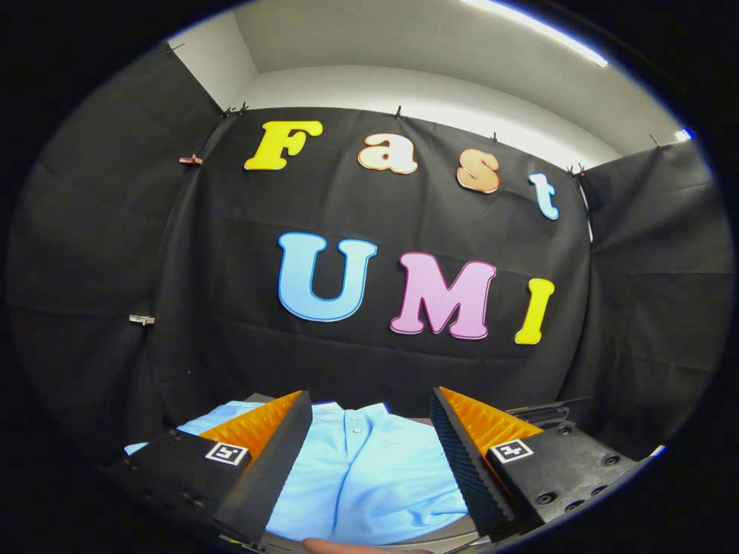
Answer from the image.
Is the spot at x=470, y=116 at a shallower depth than the spot at x=290, y=314? Format: JSON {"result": false}
If I'm looking through this camera, how far away is the spot at x=446, y=210 in inches? Format: JSON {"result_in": 41.1}
Between the light-blue buttoned cotton shirt near x=367, y=470 and the spot at x=185, y=343, which is further from where the shot was taken? Format: JSON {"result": "spot at x=185, y=343"}
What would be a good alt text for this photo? A fisheye view of a gripper over a light-blue garment, with colourful letters on a black curtain behind it.
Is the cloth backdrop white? No, the cloth backdrop is black.
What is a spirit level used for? It is used to check whether a surface is perfectly horizontal or vertical.
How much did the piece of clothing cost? Can't tell from the photo.
Distance of the spot at x=254, y=350 from the lens in inches? Format: JSON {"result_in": 35.5}
